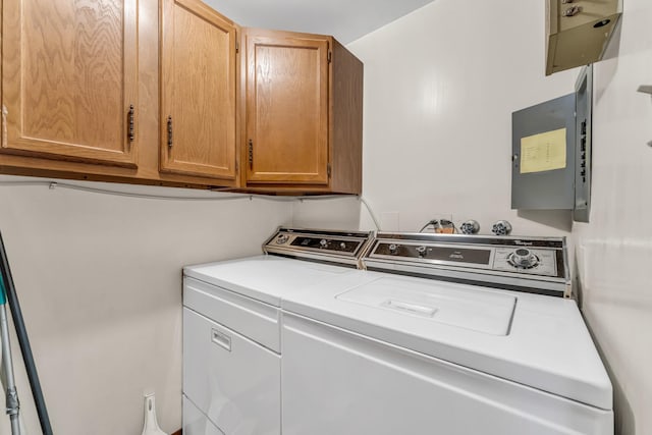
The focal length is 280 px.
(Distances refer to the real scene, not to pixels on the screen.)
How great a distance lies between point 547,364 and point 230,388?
120 cm

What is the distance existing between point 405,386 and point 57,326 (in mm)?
1461

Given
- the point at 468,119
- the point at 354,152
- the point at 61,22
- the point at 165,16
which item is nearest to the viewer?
the point at 61,22

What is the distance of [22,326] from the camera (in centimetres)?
106

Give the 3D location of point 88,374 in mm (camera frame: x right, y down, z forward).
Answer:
(-1106, 729, 1301)

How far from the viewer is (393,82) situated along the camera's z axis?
1722 millimetres

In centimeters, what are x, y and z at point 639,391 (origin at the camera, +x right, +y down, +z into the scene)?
(54, 30, 48)

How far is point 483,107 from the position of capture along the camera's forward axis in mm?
1407

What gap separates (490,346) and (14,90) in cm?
149

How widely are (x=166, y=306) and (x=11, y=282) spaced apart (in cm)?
65

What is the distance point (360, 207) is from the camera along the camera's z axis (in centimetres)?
187

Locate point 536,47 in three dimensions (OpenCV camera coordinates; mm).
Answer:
(952, -770, 1267)

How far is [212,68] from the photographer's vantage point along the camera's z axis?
4.57 ft

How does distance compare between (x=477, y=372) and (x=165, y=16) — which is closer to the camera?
(x=477, y=372)

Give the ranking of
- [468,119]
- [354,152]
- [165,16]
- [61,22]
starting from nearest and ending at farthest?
[61,22], [165,16], [468,119], [354,152]

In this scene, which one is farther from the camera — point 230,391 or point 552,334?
point 230,391

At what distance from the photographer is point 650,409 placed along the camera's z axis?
0.43m

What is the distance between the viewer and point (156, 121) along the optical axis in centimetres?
119

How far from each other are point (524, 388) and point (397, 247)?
924mm

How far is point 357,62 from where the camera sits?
5.92 feet

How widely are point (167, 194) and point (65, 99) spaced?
2.22ft

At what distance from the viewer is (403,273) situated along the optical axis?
4.52ft

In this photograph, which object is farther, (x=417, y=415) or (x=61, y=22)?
(x=61, y=22)
